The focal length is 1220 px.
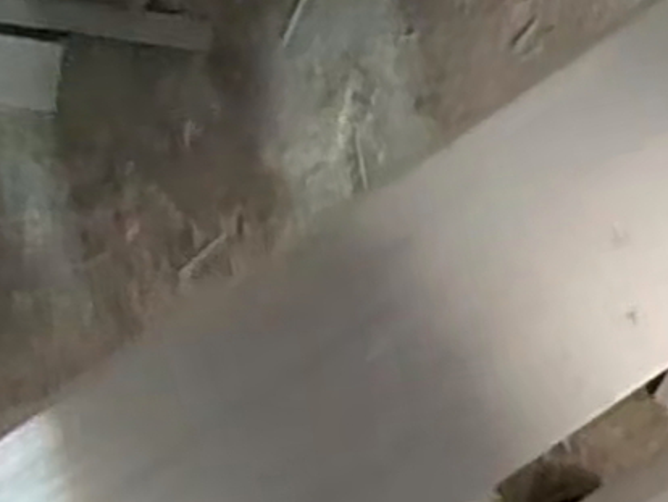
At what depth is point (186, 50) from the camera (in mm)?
912

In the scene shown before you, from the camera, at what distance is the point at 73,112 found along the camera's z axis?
3.052 ft

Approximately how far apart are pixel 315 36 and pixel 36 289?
286mm

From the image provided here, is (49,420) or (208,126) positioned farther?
(208,126)

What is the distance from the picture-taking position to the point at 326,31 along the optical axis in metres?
0.931

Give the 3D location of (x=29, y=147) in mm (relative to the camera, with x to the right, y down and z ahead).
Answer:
(-228, -78, 933)

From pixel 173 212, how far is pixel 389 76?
0.642 ft

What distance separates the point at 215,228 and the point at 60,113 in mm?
144

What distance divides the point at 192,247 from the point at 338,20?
0.206 meters

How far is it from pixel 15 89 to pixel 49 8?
0.216 ft

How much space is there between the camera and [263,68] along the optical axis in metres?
0.923

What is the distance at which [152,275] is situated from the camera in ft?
3.078

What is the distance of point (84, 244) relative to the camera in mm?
940

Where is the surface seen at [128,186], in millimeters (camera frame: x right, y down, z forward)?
(-155, -49, 934)

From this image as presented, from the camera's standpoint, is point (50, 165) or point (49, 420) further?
point (50, 165)

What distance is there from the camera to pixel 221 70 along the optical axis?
3.008 ft

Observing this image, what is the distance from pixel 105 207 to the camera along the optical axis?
36.86 inches

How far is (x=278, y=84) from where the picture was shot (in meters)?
0.926

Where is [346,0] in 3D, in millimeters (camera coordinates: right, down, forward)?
(9, -191, 932)

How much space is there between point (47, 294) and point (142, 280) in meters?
0.073

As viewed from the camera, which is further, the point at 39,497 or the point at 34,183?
the point at 34,183
